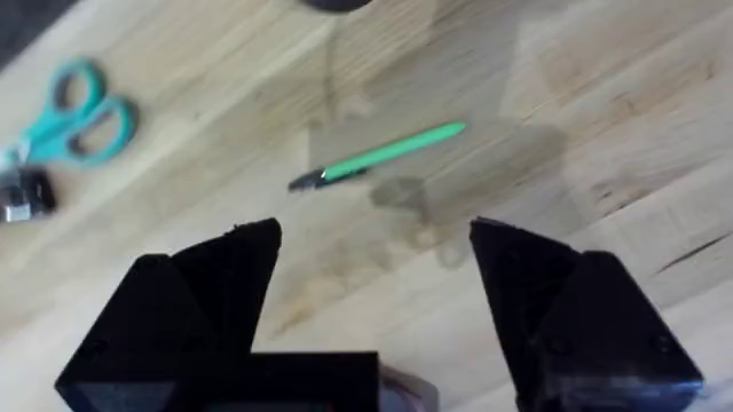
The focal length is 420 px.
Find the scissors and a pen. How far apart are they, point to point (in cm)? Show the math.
Scissors: pixel (69, 115), depth ≈ 34.3 cm
Pen: pixel (384, 155), depth ≈ 32.3 cm
Offset in the image plane ≈ 25.9 cm
Depth offset = 34.3 − 32.3 = 2.0 cm
Distance = √(offset in the image plane² + depth offset²) = √(25.9² + 2.0²) = 26.0 cm
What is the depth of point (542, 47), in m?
0.30
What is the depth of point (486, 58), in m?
0.30
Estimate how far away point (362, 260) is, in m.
0.35
